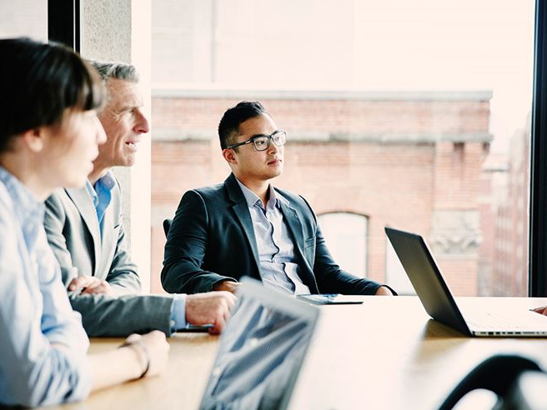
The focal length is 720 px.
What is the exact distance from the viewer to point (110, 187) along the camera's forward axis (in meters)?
2.40

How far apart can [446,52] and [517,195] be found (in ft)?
7.18

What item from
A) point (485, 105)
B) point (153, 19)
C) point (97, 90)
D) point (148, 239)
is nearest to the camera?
point (97, 90)

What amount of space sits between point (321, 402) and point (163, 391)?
10.9 inches

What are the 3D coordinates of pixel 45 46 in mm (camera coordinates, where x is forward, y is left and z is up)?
(1226, 389, 271)

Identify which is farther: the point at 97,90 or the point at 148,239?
the point at 148,239

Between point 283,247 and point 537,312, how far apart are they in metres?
1.23

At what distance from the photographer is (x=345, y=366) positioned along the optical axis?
4.82 feet

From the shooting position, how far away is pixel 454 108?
8172 millimetres

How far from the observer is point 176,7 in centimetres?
665

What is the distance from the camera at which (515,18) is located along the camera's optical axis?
472 centimetres

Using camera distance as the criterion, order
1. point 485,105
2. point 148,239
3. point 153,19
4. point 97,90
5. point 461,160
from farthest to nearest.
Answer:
point 461,160 > point 485,105 > point 153,19 > point 148,239 > point 97,90

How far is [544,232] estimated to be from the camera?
3742 millimetres

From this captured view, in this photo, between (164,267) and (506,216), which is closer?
(164,267)

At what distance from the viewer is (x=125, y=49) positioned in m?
3.86

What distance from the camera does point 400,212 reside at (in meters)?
8.75

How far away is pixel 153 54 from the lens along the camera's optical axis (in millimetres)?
6579

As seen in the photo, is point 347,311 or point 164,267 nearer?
point 347,311

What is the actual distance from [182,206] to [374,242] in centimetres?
514

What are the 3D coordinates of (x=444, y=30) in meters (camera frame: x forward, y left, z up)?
(6.76, -1.59, 1.62)

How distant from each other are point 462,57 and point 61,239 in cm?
564

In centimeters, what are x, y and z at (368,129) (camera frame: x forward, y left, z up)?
(851, -112, 88)

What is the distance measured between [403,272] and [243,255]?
15.2ft
